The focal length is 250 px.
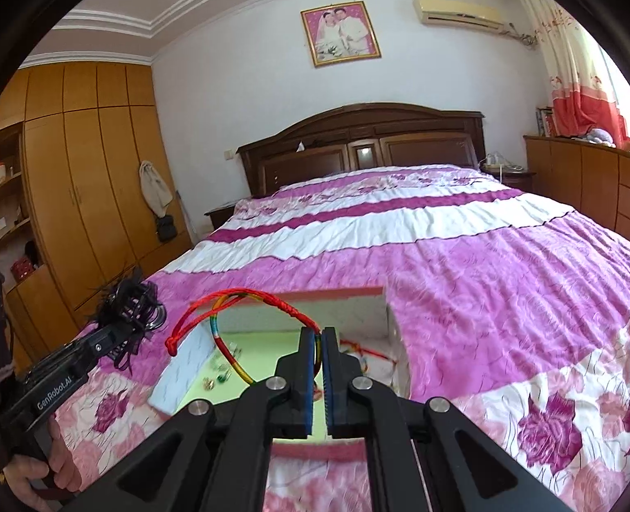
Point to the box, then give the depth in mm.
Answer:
(184, 372), 282 mm

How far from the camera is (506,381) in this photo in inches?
6.99

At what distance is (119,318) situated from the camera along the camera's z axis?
14.4cm

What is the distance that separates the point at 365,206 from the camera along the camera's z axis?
0.931m

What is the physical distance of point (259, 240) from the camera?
0.842 metres

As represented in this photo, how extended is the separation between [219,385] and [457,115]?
7.135 feet

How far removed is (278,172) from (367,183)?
886 mm

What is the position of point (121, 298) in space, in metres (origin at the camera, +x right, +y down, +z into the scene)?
(-0.143, 0.029, 0.144)

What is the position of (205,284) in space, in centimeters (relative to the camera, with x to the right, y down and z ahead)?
(-28.1, 7.0, 59.8)

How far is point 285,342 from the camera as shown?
319mm

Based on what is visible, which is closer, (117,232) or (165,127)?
(117,232)

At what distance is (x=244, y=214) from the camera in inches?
54.92

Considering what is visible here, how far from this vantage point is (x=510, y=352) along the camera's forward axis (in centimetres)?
20.8

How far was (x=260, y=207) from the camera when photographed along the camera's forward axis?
4.765ft

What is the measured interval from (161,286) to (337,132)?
1.689m

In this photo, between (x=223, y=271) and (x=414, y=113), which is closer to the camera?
(x=223, y=271)

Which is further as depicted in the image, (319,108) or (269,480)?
(319,108)

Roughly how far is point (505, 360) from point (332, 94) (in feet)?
6.747
